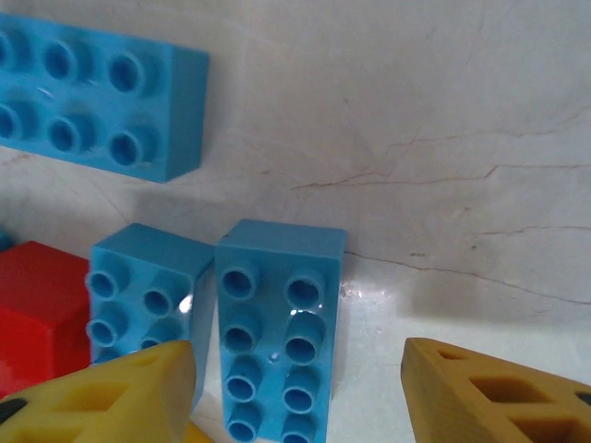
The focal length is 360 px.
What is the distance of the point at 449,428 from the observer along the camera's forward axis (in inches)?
2.68

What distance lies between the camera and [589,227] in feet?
0.289

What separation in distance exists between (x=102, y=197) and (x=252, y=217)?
0.050m

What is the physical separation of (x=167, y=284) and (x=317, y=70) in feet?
0.218

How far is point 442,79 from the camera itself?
0.084m

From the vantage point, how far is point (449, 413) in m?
0.068

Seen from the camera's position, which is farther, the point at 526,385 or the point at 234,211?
the point at 234,211

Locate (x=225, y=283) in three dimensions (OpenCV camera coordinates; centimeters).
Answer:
(-1.6, 1.5, 8.9)

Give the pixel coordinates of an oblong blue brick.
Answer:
(282, 333)

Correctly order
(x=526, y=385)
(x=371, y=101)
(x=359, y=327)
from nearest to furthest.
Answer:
(x=526, y=385) < (x=371, y=101) < (x=359, y=327)

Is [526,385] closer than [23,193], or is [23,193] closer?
[526,385]

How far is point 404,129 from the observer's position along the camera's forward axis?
0.294ft

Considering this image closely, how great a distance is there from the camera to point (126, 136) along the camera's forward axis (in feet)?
0.273

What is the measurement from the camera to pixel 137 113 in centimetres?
8.1

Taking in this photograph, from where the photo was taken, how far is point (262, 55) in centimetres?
9.1

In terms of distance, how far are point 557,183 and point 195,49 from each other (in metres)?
0.096

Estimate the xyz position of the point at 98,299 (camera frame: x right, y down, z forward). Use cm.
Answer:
(-5.5, 2.2, 10.3)

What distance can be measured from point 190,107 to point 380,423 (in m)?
0.116
